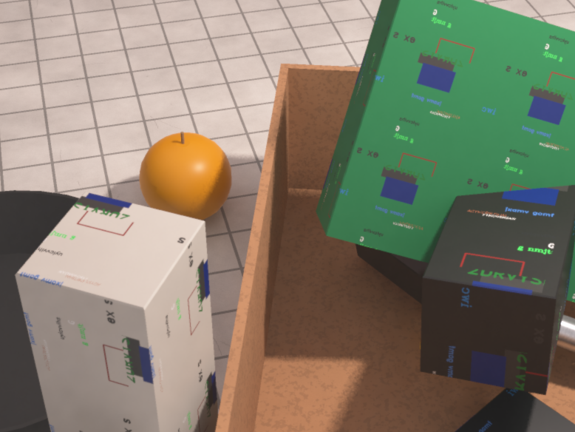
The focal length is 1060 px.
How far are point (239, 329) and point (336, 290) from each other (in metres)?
0.203

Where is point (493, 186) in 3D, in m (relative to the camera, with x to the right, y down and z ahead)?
(0.131, -0.019, 0.673)

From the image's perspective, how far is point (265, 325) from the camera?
73.2 centimetres

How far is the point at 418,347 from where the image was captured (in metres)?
0.744

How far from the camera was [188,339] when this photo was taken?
0.530 meters

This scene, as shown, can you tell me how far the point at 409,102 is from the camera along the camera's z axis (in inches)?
25.78

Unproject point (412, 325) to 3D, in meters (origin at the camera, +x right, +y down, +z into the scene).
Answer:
(0.090, 0.079, 0.760)

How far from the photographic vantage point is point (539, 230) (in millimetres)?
634

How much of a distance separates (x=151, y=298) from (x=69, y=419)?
4.35 inches

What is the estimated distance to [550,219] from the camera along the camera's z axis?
0.644m

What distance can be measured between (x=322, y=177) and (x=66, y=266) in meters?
0.411

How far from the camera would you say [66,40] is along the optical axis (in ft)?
3.531

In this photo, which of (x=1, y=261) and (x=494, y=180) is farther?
(x=1, y=261)

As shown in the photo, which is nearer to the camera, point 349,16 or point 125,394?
point 125,394

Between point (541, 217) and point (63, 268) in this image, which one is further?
point (541, 217)

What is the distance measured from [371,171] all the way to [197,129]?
0.324 metres

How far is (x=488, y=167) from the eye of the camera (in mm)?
670
